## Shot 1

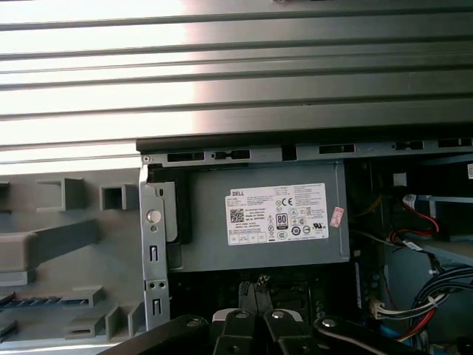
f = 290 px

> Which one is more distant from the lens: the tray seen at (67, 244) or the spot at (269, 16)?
The spot at (269, 16).
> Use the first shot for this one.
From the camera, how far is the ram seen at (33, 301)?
Maybe 359 millimetres.
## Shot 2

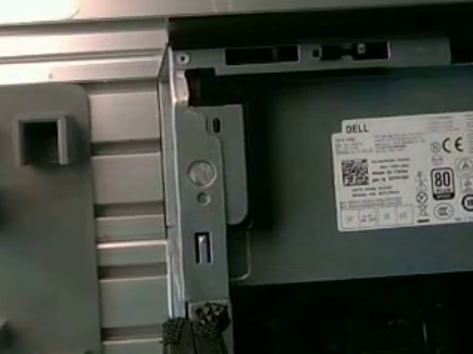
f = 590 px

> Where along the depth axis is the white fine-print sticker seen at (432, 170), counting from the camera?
I'd estimate 238 millimetres.
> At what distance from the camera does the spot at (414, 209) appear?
Depth: 239 millimetres.
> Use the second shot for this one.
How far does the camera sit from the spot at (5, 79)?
The depth is 359 millimetres.
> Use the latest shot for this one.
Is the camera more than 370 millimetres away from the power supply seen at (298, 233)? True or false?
false
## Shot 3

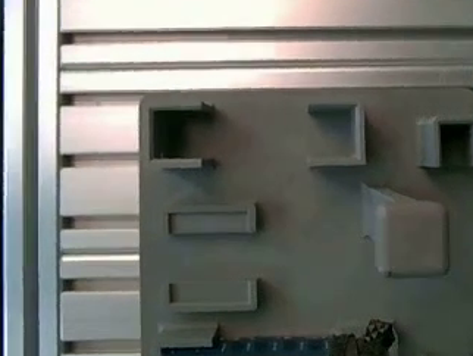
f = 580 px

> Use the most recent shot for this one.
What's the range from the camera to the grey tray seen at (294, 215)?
The depth is 371 millimetres.
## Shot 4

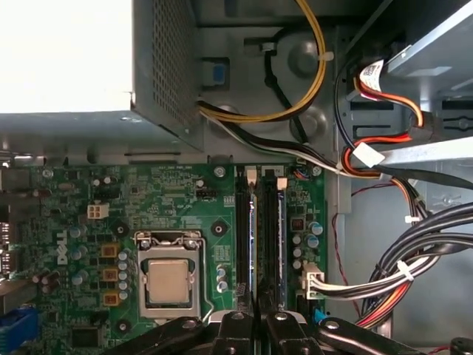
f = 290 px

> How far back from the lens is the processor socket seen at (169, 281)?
It's roughly 215 millimetres from the lens.
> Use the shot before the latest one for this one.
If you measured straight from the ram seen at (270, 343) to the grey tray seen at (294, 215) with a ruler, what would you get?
approx 79 millimetres
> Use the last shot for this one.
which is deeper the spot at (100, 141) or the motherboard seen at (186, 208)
The motherboard seen at (186, 208), I'd say.
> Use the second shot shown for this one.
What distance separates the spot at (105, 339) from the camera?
Maybe 382 millimetres.
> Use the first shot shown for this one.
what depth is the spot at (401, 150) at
About 218 millimetres from the camera.
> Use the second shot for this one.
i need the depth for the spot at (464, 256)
It's 243 millimetres away.
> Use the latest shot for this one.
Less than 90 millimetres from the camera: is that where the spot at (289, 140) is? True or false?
false
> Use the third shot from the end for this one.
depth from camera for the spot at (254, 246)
Maybe 229 millimetres.
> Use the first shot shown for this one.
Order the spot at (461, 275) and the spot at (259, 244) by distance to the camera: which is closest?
The nearer one is the spot at (259, 244).
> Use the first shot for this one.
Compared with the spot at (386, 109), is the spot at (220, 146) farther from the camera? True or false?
false
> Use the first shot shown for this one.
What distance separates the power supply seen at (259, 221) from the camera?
Roughly 224 millimetres from the viewpoint.
